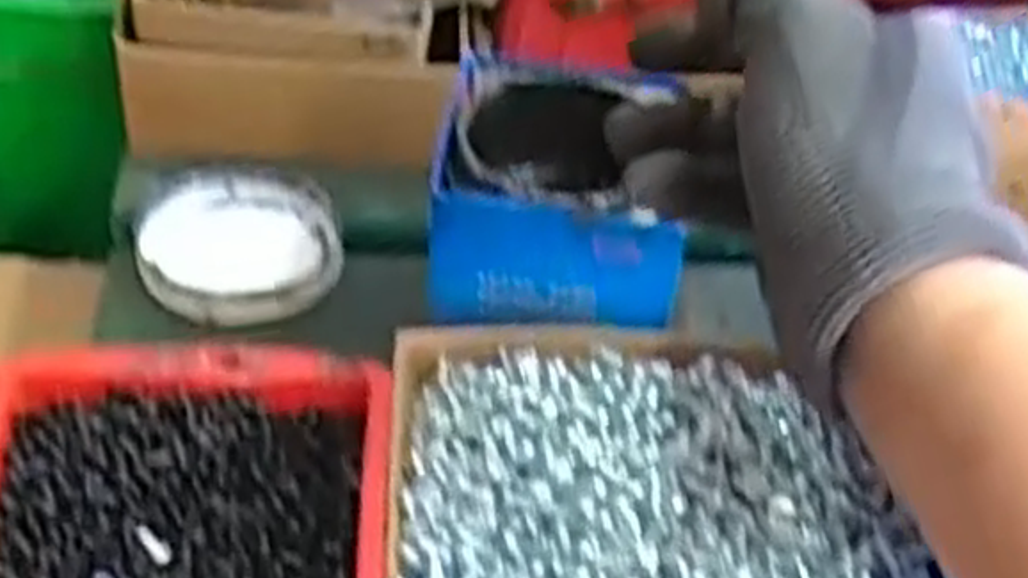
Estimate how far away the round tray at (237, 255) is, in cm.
59.7
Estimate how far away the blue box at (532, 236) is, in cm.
52.2
